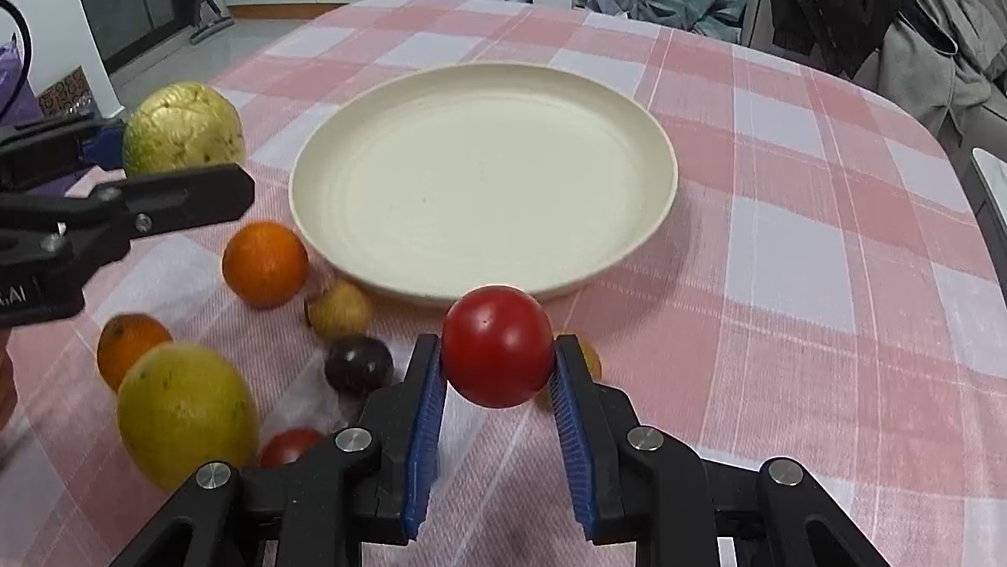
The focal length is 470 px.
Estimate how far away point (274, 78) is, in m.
0.377
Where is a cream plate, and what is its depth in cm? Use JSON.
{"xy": [450, 181], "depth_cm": 24.9}
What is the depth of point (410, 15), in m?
0.470
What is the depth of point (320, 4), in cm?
184.2
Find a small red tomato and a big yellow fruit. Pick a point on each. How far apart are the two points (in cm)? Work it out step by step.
Small red tomato: at (497, 344), depth ~ 10.2 cm
Big yellow fruit: at (182, 126), depth ~ 12.0 cm
Gap across the image ~ 11.4 cm
Depth gap = 12.0 - 10.2 = 1.8 cm
Total distance = sqrt(gap across the image**2 + depth gap**2) = sqrt(11.4**2 + 1.8**2) = 11.5 cm
